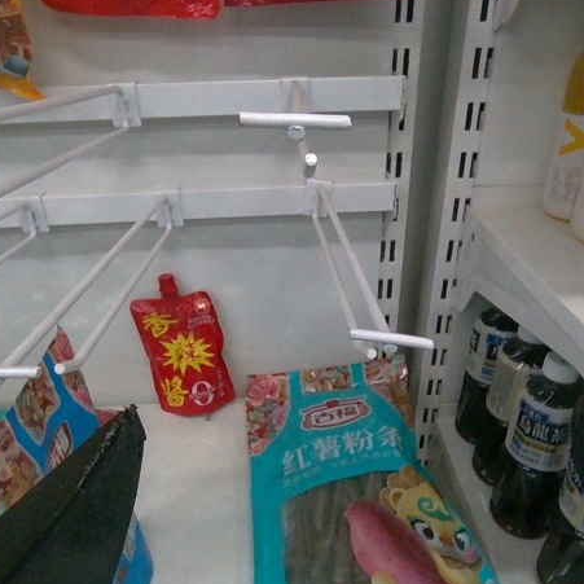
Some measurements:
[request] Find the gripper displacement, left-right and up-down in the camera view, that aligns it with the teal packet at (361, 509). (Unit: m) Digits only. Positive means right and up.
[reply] [+0.040, -0.305]
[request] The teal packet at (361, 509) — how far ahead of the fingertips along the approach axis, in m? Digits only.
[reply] 0.229
